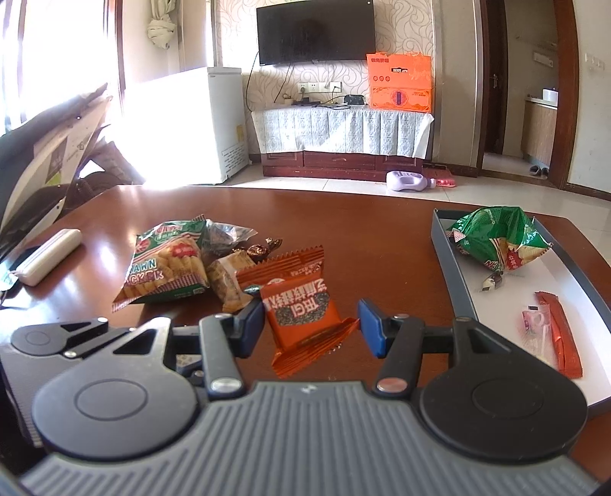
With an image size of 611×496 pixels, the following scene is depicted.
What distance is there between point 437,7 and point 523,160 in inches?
88.99

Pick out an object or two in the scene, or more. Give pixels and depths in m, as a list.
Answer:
- grey tray (454,282): 0.255 m
- round wooden counter (343,229): 0.413 m
- orange packet (301,309): 0.130 m

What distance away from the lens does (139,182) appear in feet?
4.70

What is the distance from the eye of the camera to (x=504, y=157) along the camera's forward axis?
276.5cm

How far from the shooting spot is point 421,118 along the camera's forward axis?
1.62 meters

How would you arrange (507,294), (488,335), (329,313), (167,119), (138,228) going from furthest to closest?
(167,119) → (138,228) → (507,294) → (329,313) → (488,335)

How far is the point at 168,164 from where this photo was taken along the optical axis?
210.4cm

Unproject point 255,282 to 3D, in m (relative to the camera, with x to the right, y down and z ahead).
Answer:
(-0.026, 0.023, 0.141)

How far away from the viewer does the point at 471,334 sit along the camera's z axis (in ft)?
0.25

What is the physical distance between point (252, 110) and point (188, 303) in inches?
96.63

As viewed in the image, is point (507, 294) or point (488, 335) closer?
point (488, 335)

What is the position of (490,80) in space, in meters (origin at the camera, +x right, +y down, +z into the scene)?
(2.293, -1.967, 2.641)

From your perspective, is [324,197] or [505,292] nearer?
[505,292]

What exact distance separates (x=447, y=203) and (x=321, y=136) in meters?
1.59

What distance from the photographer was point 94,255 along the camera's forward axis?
390 millimetres

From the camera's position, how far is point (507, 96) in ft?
8.61

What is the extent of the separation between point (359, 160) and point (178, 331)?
197.9 cm

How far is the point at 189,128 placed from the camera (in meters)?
1.89
